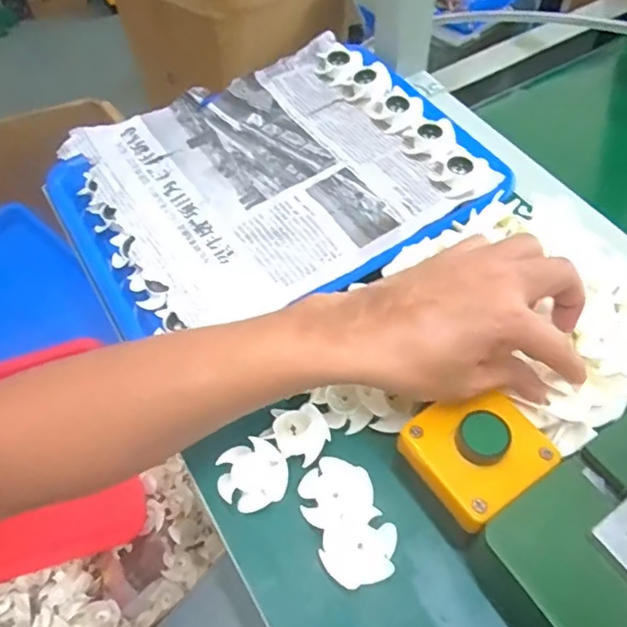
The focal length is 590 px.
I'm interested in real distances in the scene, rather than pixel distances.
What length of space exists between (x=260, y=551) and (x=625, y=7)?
84.0 centimetres

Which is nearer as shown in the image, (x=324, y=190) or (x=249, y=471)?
(x=249, y=471)

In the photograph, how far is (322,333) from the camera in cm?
29.2

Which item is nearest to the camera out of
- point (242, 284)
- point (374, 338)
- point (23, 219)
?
point (374, 338)

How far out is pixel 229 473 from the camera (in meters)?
0.374

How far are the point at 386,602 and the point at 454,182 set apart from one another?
0.317 m

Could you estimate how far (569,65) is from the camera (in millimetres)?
679

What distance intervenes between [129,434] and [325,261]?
0.206 meters

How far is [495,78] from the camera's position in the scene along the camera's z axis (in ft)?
2.273

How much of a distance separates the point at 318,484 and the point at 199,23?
126.7 centimetres

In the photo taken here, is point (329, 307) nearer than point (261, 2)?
Yes

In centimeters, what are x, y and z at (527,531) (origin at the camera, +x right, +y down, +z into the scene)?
(11.0, 11.2, 30.1)

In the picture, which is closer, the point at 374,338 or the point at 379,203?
the point at 374,338

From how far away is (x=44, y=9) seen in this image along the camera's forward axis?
6.965ft

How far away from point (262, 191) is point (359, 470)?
0.245 meters

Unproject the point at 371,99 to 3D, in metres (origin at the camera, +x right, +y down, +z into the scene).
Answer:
(0.054, -0.198, 0.542)

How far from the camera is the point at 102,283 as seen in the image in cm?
47.6

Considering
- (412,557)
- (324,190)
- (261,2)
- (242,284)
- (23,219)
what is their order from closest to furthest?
(412,557)
(242,284)
(324,190)
(23,219)
(261,2)

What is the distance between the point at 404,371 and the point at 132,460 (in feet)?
0.519

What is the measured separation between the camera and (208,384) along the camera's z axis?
0.289m

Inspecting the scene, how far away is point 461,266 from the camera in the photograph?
0.328 metres

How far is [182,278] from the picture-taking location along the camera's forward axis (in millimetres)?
444

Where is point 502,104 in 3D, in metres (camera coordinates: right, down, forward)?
(0.212, -0.235, 0.660)
